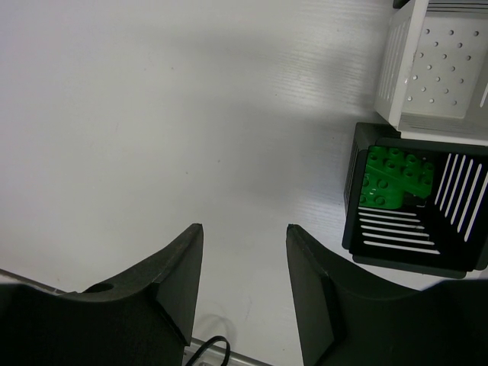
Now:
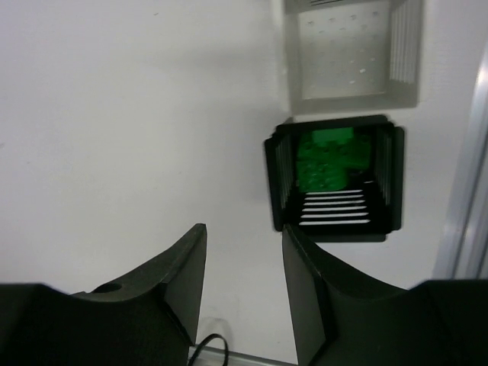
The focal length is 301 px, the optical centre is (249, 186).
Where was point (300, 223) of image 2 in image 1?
[364, 242]
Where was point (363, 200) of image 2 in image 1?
[423, 227]
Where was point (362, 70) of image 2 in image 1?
[446, 90]
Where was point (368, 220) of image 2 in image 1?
[438, 252]
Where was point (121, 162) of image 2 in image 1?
[154, 138]
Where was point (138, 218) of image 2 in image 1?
[160, 201]
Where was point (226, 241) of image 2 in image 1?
[252, 240]
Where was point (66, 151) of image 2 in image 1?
[93, 115]
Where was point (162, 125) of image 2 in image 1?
[211, 107]
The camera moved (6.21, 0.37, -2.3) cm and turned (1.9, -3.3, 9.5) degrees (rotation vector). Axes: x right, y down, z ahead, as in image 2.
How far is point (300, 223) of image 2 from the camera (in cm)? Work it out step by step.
Match in image 1: (364, 242)
Lens distortion: small
Corrected for the turn = (364, 242) rotated by (-1.9, 3.3, -9.5) degrees = (394, 232)
Shift in x = 394 - 300 = 94 px
Pixels from centre = 394 - 249 = 145 px
Depth = (focal length * move right - pixels from centre * move ahead) / shift = (301 * 6.21 - 145 * (-2.3)) / 94 = (1869.21 - (-333.5)) / 94 = 2202.71 / 94 = 23.4 cm
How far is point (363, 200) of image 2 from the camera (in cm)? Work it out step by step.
Match in image 1: (423, 227)
Lens distortion: small
Corrected for the turn = (423, 227) rotated by (-1.9, 3.3, -9.5) degrees = (453, 207)
Shift in x = 453 - 363 = 90 px
Pixels from centre = 453 - 249 = 204 px
Depth = (focal length * move right - pixels from centre * move ahead) / shift = (301 * 6.21 - 204 * (-2.3)) / 90 = (1869.21 - (-469.2)) / 90 = 2338.41 / 90 = 26.0 cm
